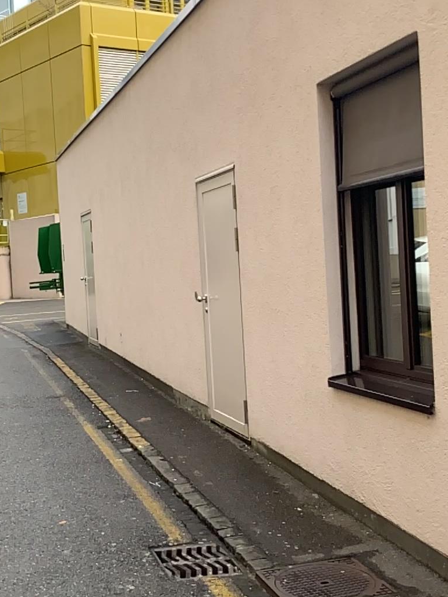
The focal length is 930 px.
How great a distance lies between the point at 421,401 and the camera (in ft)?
14.5

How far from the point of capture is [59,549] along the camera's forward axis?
4.96 m

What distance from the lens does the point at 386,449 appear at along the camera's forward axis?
15.8 feet

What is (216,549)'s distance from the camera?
495 cm

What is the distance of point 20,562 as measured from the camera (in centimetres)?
474

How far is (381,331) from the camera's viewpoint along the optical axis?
496cm

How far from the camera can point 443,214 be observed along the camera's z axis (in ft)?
13.5
